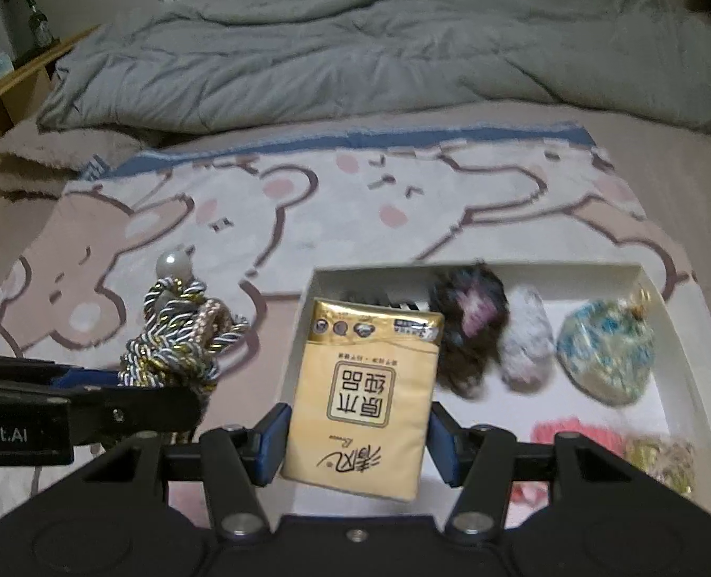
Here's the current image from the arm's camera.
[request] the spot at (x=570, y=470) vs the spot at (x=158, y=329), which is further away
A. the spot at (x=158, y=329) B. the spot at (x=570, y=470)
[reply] A
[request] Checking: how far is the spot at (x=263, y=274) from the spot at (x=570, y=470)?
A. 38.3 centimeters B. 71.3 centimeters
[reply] A
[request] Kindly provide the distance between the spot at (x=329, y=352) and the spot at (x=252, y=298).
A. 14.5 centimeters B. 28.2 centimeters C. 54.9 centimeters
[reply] B
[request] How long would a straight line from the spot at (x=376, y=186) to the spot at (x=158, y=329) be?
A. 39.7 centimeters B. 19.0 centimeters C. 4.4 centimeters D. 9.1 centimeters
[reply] A
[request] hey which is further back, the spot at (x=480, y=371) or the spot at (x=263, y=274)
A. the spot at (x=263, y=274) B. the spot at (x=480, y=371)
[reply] A
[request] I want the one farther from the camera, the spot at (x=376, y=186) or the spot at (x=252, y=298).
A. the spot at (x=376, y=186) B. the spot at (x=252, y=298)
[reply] A
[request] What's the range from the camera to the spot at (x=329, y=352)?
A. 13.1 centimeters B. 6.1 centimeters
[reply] A
